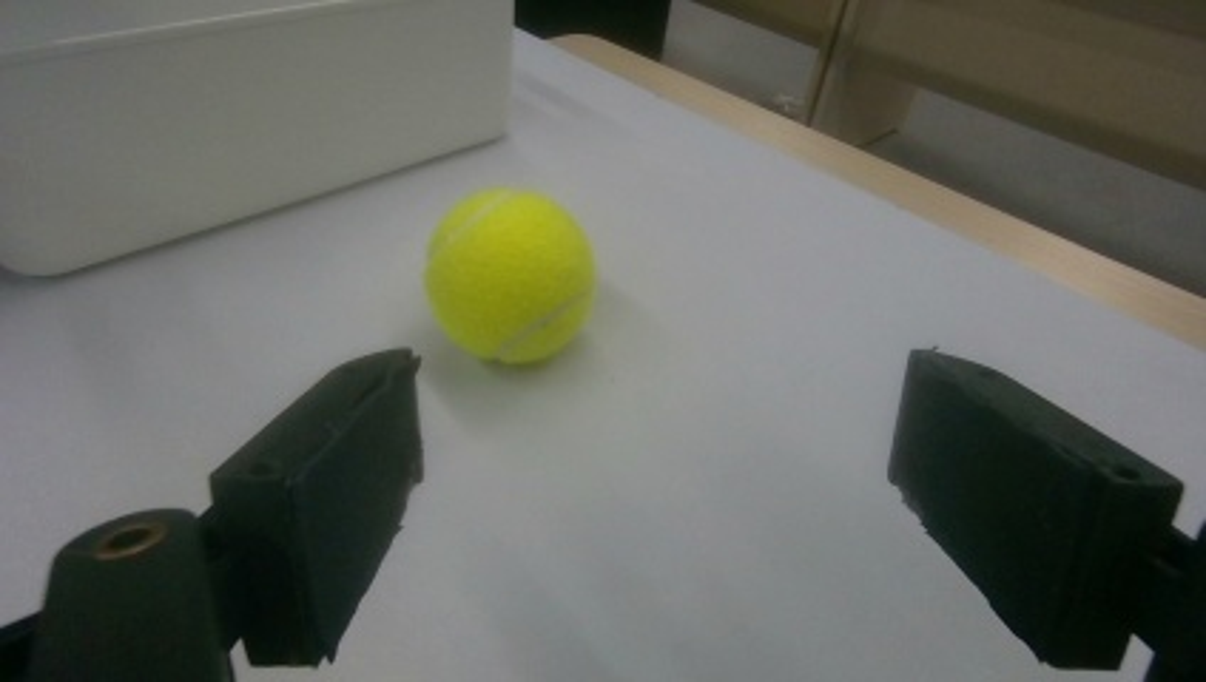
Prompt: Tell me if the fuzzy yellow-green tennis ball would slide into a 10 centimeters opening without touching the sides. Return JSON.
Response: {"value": true}

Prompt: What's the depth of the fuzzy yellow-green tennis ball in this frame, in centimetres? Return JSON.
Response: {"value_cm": 21.3}

